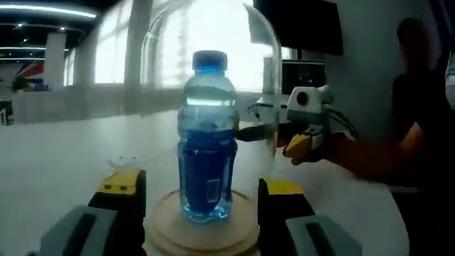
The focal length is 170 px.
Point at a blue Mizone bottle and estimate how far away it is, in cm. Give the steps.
Position in the image: (207, 114)
Edges: (180, 136), (234, 136)
Apparent size = 234 - 180 = 54 px
True size ≈ 5.7 cm
Distance = focal length * true size / apparent size = 170 * 5.7 / 54 = 17.9 cm
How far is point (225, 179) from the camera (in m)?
0.174
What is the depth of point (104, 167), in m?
0.356
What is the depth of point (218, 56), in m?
0.175
